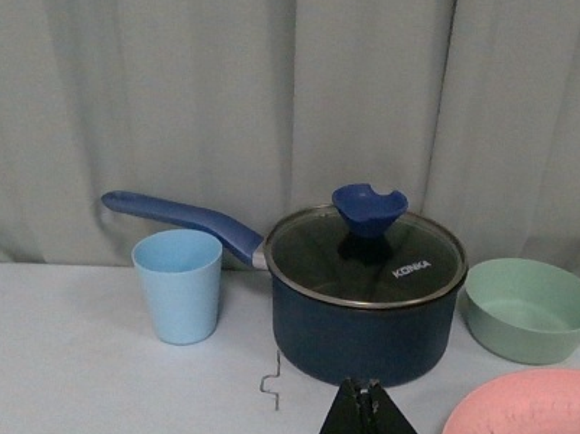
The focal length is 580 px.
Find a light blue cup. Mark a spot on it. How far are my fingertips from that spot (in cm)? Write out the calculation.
Where the fingertips would meet: at (347, 383), depth ≈ 10.2 cm
Light blue cup: at (192, 297), depth ≈ 48.9 cm
Ahead = object depth - fingertip depth = 48.9 - 10.2 = 38.7 cm
Right of the fingertips ≈ -9.7 cm
Down from the fingertips ≈ 0.9 cm
Distance = sqrt(ahead^2 + right^2 + down^2) = sqrt(38.7^2 + (-9.7)^2 + 0.9^2) = 39.9 cm
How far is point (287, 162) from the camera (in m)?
0.54
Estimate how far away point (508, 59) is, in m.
0.47
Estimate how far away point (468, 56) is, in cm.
46.9
